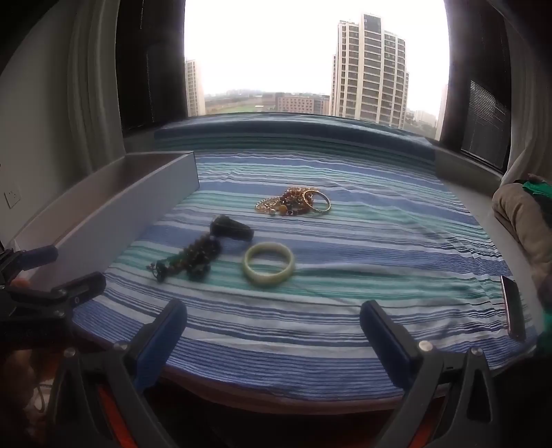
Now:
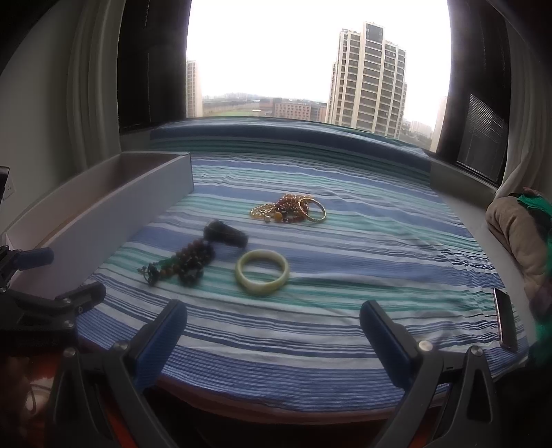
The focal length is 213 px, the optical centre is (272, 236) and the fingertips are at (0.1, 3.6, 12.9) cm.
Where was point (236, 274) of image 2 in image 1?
[242, 267]
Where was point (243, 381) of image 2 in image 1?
[251, 371]
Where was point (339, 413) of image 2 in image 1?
[347, 402]
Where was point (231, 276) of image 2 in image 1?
[238, 269]
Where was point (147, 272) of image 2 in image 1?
[156, 268]
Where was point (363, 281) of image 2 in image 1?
[369, 270]
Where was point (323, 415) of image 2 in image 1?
[331, 404]
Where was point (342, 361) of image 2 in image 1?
[348, 350]
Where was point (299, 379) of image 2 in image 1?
[306, 369]
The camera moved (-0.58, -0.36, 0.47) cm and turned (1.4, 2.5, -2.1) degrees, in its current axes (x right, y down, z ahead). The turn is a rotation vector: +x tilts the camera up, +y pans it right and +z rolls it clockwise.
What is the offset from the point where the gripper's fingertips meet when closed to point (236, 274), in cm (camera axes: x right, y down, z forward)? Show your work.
Match in image 1: (242, 267)
Lens distortion: small
With the camera's turn undone = (242, 267) rotated by (-1.4, -2.5, 2.1) degrees = (231, 271)
Disparity in x = 231 - 236 = -5 px, too small to triangulate
Depth ≈ 28.9 cm
Right of the camera ≈ -5.1 cm
Down from the camera ≈ 5.2 cm
From the fingertips = (right, down, depth) - fingertips = (-5.1, 5.2, 28.9) - (0.1, 3.6, 12.9) = (-5.2, 1.6, 16.0) cm
Between the fingers? no
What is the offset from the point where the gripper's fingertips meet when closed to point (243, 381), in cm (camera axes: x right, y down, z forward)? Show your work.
Match in image 1: (251, 371)
Lens distortion: too large to triangulate
Depth ≈ 17.9 cm
Right of the camera ≈ -3.0 cm
Down from the camera ≈ 14.7 cm
From the fingertips = (right, down, depth) - fingertips = (-3.0, 14.7, 17.9) - (0.1, 3.6, 12.9) = (-3.1, 11.1, 5.0) cm
Between the fingers? no
